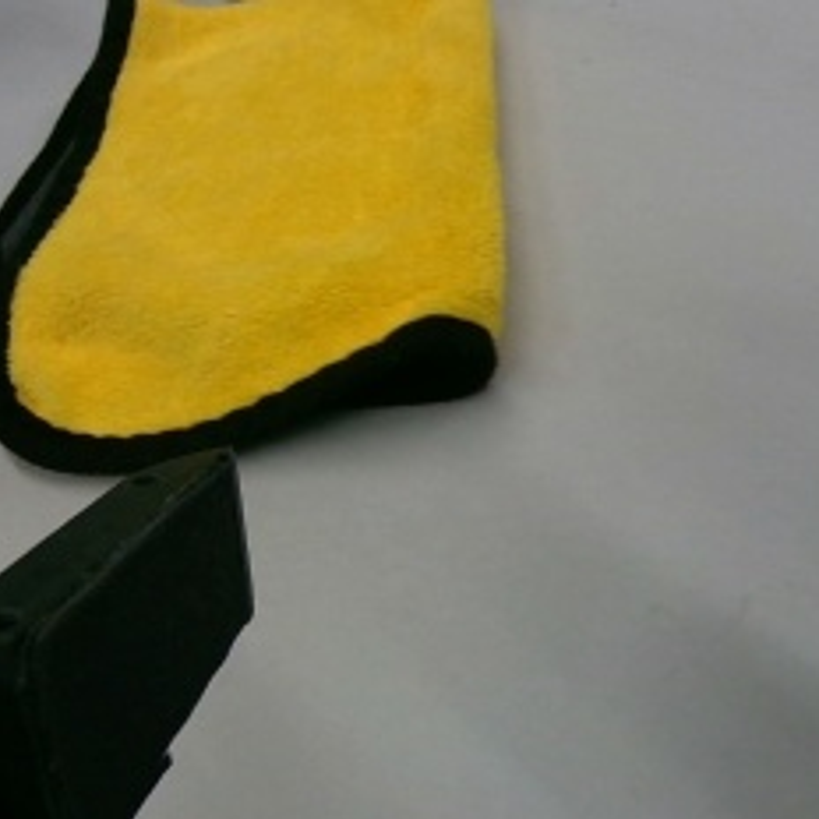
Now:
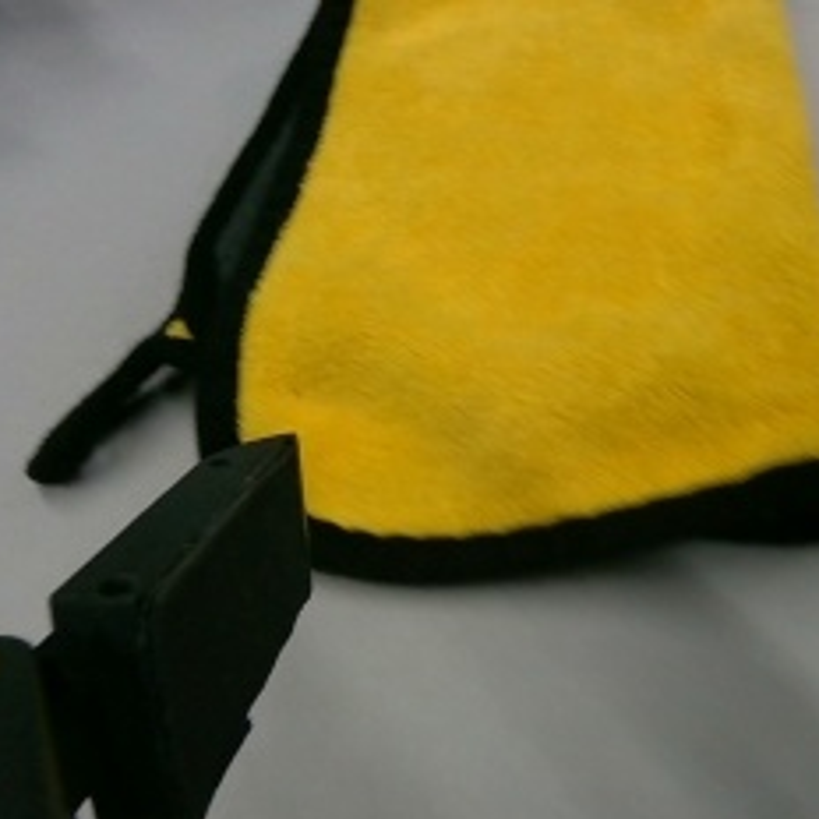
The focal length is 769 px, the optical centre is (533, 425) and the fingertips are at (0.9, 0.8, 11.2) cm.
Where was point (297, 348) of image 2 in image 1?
[57, 303]
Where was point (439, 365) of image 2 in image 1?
[167, 298]
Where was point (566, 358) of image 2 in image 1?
[264, 277]
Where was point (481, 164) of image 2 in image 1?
[226, 151]
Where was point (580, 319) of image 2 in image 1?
[285, 251]
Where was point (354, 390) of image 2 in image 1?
[105, 330]
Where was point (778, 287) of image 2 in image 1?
[436, 205]
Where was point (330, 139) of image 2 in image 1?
[105, 147]
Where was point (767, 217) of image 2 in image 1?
[439, 156]
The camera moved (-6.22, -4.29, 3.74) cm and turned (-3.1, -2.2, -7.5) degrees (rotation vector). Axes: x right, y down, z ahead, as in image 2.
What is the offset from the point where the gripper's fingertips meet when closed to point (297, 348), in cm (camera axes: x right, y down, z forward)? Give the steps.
Match in image 1: (57, 303)
Lens distortion: small
With the camera's turn undone = (57, 303) rotated by (3.1, 2.2, 7.5) degrees = (114, 204)
Parallax in x = 114 - 297 = -183 px
Pixels from centre = 114 - 533 = -419 px
Depth = (focal length × move right - pixels from centre × move ahead) / parallax = (769 × (-6.22) - (-419) × 3.74) / (-183) = (-4783.18 - (-1567.06)) / (-183) = -3216.12 / (-183) = 17.6 cm
Right of the camera = (x - centre x) × depth / focal length = (297 - 533) × 17.6 / 769 = -5.4 cm
Down from the camera = (y - centre y) × depth / focal length = (348 - 425) × 17.6 / 769 = -1.8 cm
From the fingertips = (right, down, depth) - fingertips = (-5.4, -1.8, 17.6) - (0.9, 0.8, 11.2) = (-6.3, -2.6, 6.4) cm
Would the fingertips close on that exact spot? no
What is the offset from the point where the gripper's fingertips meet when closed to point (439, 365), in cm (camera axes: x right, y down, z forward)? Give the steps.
Match in image 1: (167, 298)
Lens distortion: small
With the camera's turn undone = (167, 298) rotated by (3.1, 2.2, 7.5) degrees = (221, 213)
Parallax in x = 221 - 439 = -218 px
Pixels from centre = 221 - 533 = -312 px
Depth = (focal length × move right - pixels from centre × move ahead) / parallax = (769 × (-6.22) - (-312) × 3.74) / (-218) = (-4783.18 - (-1166.88)) / (-218) = -3616.3 / (-218) = 16.6 cm
Right of the camera = (x - centre x) × depth / focal length = (439 - 533) × 16.6 / 769 = -2.0 cm
Down from the camera = (y - centre y) × depth / focal length = (365 - 425) × 16.6 / 769 = -1.3 cm
From the fingertips = (right, down, depth) - fingertips = (-2.0, -1.3, 16.6) - (0.9, 0.8, 11.2) = (-2.9, -2.1, 5.4) cm
Would the fingertips close on that exact spot? no
